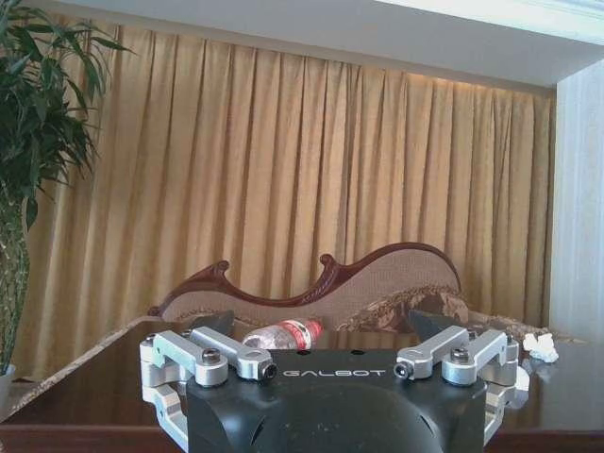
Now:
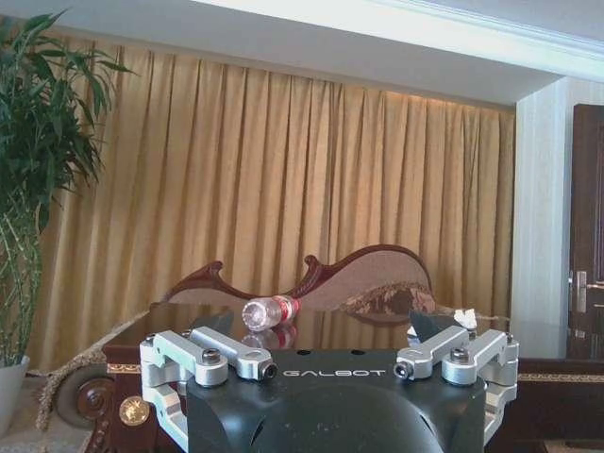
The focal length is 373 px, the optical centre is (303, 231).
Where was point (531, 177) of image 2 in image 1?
[575, 167]
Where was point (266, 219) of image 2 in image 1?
[277, 214]
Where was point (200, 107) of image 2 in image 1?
[205, 91]
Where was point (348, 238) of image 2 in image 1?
[367, 235]
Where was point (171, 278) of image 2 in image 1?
[173, 279]
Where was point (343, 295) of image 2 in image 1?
[363, 300]
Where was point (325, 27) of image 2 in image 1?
out of view
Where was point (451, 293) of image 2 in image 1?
[479, 296]
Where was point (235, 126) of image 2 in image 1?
[243, 113]
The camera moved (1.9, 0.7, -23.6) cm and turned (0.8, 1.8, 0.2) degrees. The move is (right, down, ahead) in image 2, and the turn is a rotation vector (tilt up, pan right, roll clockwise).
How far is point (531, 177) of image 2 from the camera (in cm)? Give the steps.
In image 1: (575, 167)
Lens distortion: small
Without the rotation = (575, 167) rotated by (-0.8, -1.8, -0.2) degrees = (557, 173)
Disparity in x = 557 - 531 = 26 px
Pixels from centre = 557 - 303 = 254 px
Depth = (focal length × move right - pixels from centre × move ahead) / disparity = (373 × 1.9 - 254 × (-23.6)) / 26 = (708.7 - (-5994.4)) / 26 = 6703.1 / 26 = 257.8 cm
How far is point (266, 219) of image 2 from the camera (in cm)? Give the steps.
In image 1: (277, 214)
Lens distortion: small
Without the rotation = (277, 214) rotated by (-0.8, -1.8, -0.2) degrees = (265, 219)
Disparity in x = 265 - 266 = -1 px, too small to triangulate
Depth ≈ 275.6 cm
